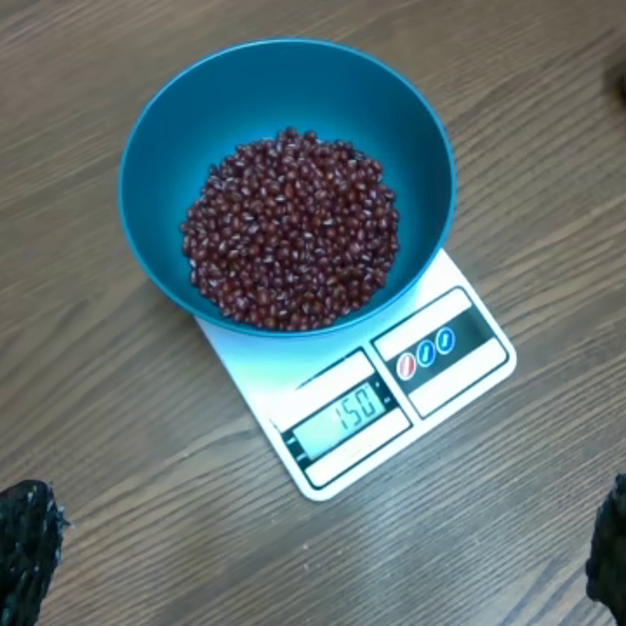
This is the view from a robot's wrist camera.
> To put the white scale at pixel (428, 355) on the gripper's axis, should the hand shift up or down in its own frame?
It's down in the gripper's frame.
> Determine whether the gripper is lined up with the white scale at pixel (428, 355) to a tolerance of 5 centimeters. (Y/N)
N
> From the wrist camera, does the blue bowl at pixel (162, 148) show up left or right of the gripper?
My answer: left.
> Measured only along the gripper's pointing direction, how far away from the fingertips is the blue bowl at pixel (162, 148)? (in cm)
24.4 centimeters forward.
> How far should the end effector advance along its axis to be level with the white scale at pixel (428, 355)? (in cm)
Estimated 22.3 centimeters.
